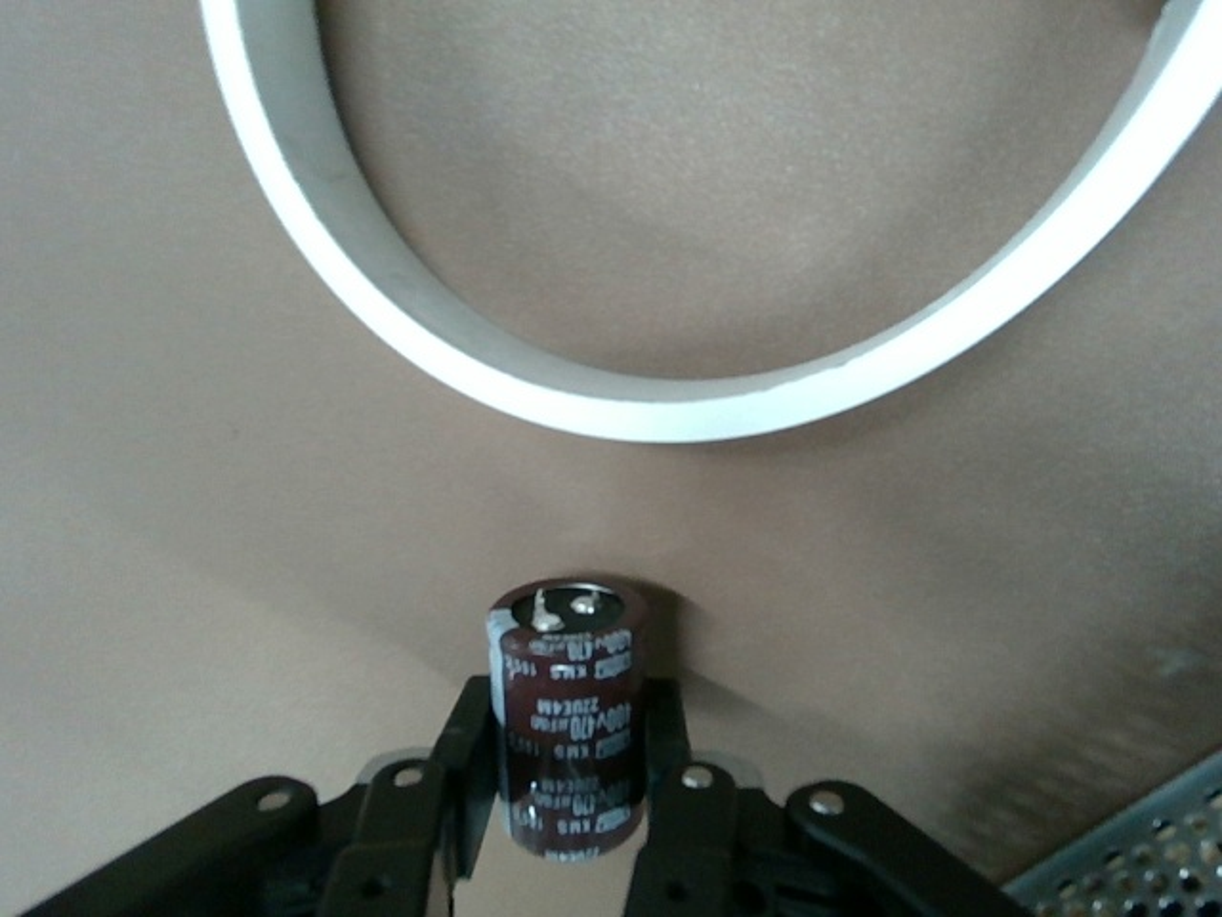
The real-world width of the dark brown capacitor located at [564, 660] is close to 2.7 cm.
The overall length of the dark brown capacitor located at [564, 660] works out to 5.3 cm.
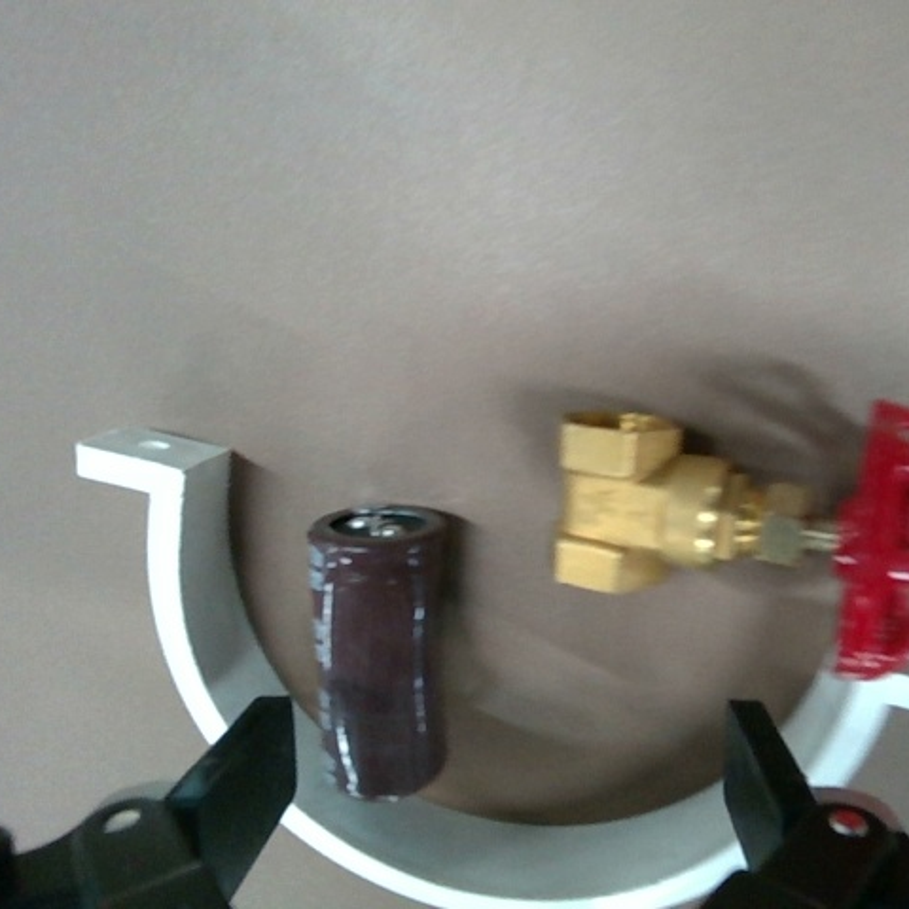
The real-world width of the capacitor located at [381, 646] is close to 2.6 cm.
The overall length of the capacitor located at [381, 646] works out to 6.5 cm.
